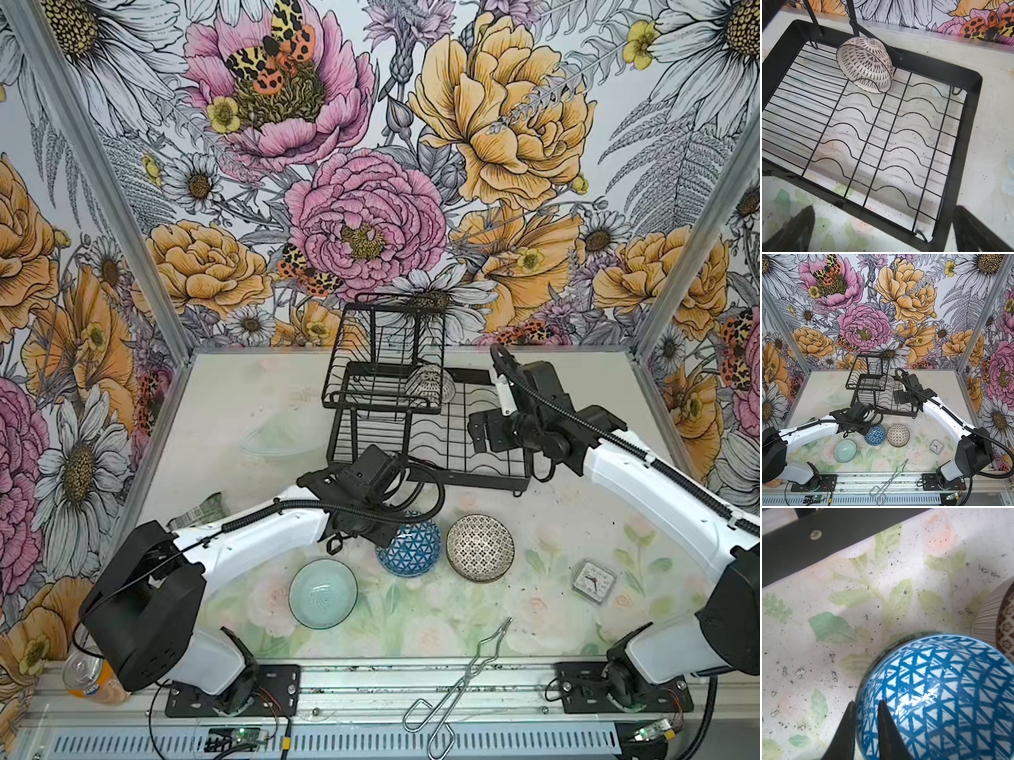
Looking at the image, how far left or right of the fingertips is the blue bowl at (941, 697)?
Answer: Right 7.1 cm
How deep is the blue bowl at (941, 697) relative to the fingertips, in the gripper's pointing direction?
Answer: 3.1 cm
